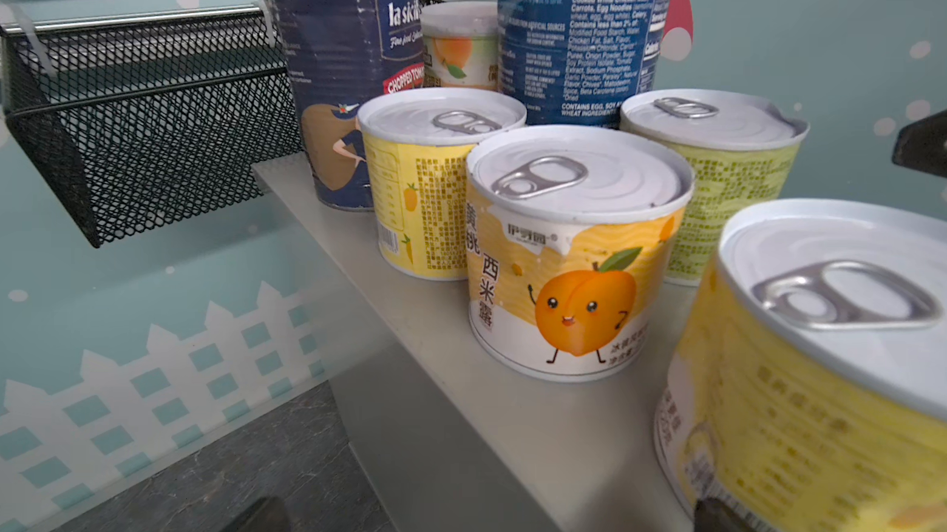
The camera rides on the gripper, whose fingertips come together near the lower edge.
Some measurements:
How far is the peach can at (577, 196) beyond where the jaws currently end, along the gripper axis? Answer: 6.2 centimetres ahead.
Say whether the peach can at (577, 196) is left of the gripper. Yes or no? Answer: no
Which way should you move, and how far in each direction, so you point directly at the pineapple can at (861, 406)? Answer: 6.3 centimetres to the right and 4.1 centimetres up, roughly.
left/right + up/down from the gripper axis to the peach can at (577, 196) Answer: The alignment correction needed for the peach can at (577, 196) in gripper coordinates is 3.0 centimetres to the right and 5.6 centimetres up.
